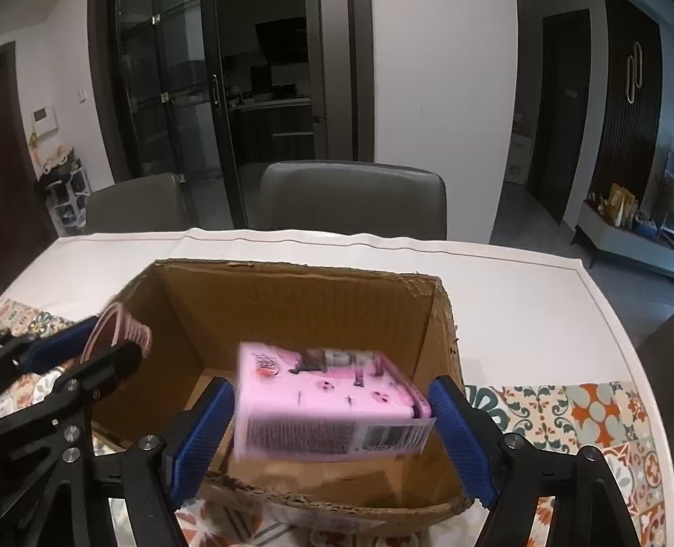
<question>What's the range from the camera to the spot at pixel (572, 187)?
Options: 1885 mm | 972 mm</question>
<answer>1885 mm</answer>
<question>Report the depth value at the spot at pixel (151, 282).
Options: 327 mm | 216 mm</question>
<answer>216 mm</answer>
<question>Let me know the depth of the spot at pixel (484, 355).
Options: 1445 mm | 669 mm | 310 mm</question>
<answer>310 mm</answer>
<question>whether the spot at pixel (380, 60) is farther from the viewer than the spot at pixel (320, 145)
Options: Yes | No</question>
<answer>No</answer>
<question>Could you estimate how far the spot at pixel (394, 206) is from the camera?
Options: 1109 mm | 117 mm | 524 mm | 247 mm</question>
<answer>524 mm</answer>
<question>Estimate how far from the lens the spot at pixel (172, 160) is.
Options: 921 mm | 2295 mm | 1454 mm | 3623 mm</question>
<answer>1454 mm</answer>
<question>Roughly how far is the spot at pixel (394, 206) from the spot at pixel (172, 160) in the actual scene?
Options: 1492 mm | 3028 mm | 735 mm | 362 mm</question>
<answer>1492 mm</answer>
